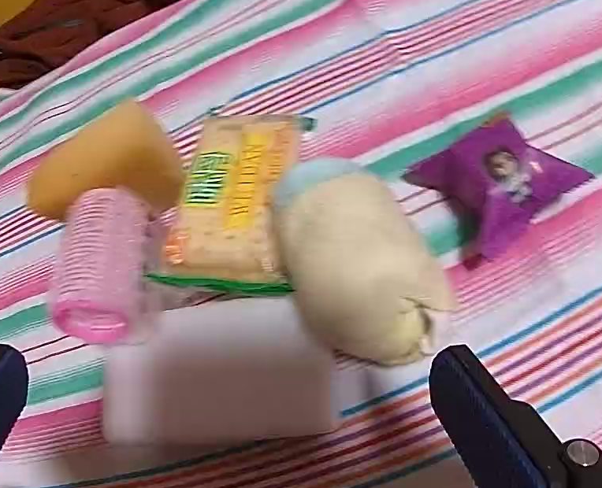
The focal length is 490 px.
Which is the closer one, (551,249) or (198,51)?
(551,249)

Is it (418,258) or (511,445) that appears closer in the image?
(511,445)

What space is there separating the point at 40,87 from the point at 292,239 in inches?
11.62

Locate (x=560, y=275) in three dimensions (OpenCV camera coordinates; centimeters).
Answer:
(10.7, 1.4, 17.8)

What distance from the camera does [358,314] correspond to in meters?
0.154

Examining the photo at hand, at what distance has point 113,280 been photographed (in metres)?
0.177

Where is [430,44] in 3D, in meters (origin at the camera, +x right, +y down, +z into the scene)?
(0.075, -0.108, 0.248)

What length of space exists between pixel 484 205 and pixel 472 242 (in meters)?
0.026

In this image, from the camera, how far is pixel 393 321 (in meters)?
0.153

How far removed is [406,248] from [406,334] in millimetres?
28

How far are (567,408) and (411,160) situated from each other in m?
0.130

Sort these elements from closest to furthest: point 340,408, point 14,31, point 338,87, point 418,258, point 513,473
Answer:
point 513,473
point 418,258
point 340,408
point 338,87
point 14,31

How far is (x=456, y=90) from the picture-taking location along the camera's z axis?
0.758 feet

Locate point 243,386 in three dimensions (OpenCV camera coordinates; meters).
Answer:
(-0.020, 0.054, 0.177)

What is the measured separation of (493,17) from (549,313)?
0.172 meters

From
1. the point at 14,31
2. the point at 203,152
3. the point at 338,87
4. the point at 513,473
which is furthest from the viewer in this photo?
the point at 14,31

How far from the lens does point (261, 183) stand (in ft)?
0.664

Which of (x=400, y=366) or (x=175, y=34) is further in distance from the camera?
(x=175, y=34)

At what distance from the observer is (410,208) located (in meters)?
0.211

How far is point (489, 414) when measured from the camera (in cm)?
8.8

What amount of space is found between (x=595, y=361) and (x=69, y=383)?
23.3 centimetres

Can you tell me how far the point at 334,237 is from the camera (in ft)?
0.522

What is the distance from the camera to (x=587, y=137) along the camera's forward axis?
200mm
